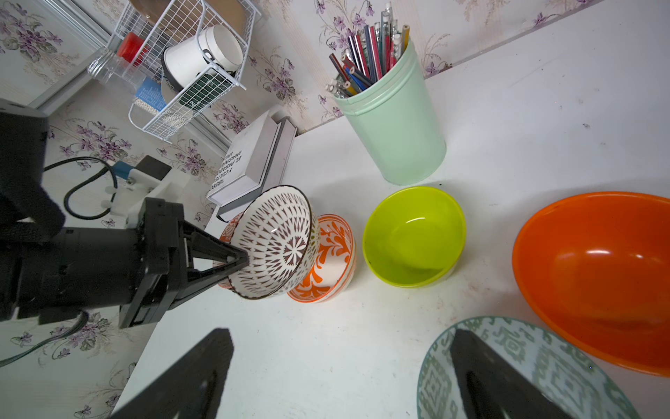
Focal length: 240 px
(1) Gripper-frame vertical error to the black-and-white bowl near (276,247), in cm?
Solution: 8.1 centimetres down
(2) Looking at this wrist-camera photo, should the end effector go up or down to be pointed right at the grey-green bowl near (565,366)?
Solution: Down
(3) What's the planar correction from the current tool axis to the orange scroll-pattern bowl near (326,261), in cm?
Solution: 1.7 centimetres to the left, 13.3 centimetres down
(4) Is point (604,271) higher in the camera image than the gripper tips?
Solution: Yes
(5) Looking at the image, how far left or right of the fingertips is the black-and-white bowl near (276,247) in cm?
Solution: 7.6 centimetres to the left
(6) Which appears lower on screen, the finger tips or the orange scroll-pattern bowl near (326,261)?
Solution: The finger tips
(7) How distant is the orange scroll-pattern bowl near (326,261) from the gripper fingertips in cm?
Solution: 25.4 centimetres
